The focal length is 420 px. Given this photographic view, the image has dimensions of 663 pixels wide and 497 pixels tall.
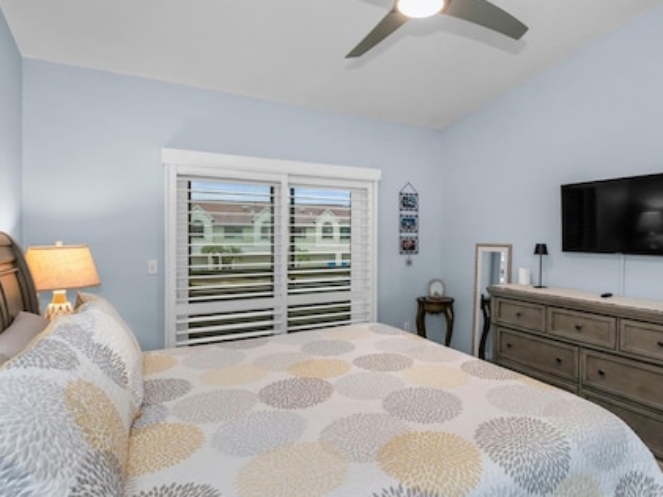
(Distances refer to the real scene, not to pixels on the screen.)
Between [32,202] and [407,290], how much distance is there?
3274 mm

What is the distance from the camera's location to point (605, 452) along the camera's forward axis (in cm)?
120

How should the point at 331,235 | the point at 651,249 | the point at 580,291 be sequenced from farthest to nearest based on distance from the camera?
1. the point at 331,235
2. the point at 580,291
3. the point at 651,249

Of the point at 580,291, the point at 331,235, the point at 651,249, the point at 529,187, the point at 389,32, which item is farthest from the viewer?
the point at 331,235

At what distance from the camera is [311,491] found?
1013mm

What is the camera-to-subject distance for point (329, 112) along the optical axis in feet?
13.5

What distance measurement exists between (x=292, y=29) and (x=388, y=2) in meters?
0.68

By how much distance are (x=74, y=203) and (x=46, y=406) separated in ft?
8.98

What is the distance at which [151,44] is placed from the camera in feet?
10.0

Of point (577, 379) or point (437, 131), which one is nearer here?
point (577, 379)

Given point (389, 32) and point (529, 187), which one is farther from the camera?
point (529, 187)

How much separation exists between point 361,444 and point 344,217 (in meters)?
3.15

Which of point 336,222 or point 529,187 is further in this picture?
point 336,222

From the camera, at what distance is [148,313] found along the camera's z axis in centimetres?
346

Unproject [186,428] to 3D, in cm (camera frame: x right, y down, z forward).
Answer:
(-46, 59, 140)

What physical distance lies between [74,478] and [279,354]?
140 cm

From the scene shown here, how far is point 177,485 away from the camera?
42.4 inches

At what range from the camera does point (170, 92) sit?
356 centimetres

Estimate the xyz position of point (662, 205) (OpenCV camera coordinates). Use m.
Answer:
(2.12, -0.28, 2.42)

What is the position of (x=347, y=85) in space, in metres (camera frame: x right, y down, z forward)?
(0.16, -1.39, 3.65)

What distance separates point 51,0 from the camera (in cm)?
264

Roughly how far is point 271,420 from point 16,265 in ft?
4.94

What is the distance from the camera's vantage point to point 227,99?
373 cm
